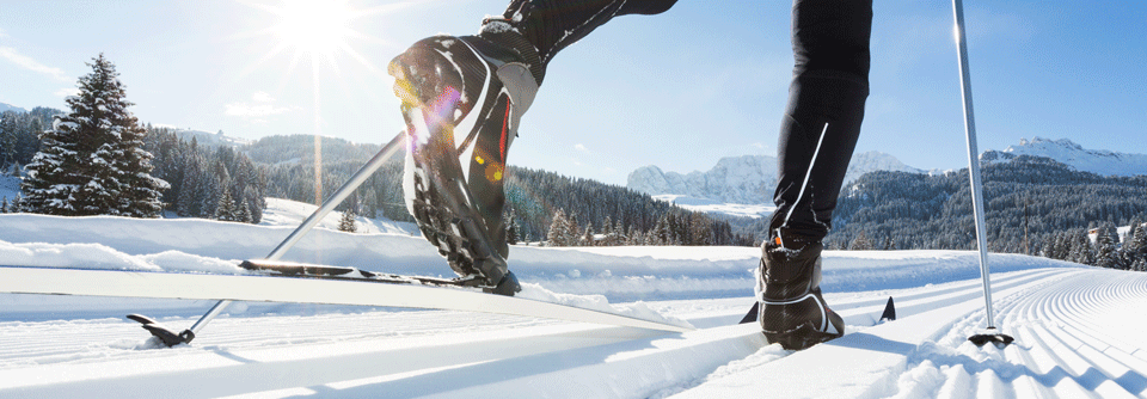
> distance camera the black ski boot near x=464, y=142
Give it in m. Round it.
~0.65 m
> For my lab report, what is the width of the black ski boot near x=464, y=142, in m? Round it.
~0.11 m
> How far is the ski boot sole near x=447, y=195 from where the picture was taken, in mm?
~632 mm
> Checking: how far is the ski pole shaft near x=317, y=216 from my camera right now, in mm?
~850 mm
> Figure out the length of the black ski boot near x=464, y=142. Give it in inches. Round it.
~10 in
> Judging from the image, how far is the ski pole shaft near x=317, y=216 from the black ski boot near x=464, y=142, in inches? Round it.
~13 in
